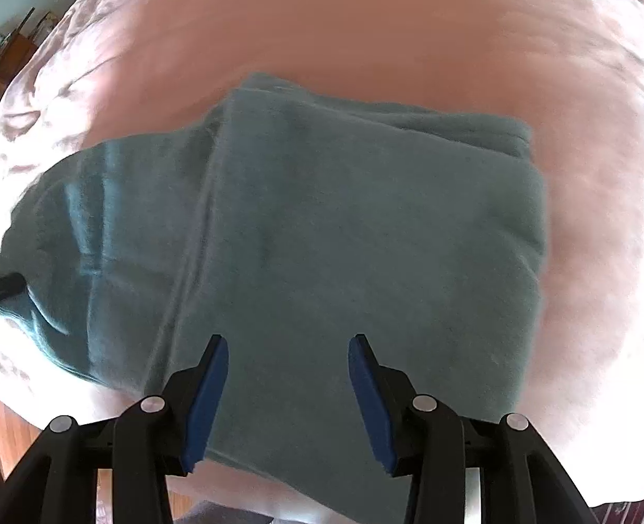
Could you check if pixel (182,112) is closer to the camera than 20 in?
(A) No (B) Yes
(B) Yes

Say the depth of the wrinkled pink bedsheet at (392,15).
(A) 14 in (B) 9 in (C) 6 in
(B) 9 in

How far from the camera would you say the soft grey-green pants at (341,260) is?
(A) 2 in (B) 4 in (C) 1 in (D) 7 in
(D) 7 in

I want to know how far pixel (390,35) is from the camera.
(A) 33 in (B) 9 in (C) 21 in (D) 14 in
(B) 9 in

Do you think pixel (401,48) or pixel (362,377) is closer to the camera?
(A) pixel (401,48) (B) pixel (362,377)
(B) pixel (362,377)

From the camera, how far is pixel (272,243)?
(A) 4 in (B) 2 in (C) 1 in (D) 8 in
(D) 8 in

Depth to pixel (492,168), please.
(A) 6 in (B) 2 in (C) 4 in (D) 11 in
(A) 6 in

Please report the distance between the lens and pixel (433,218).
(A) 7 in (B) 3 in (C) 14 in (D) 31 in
(A) 7 in

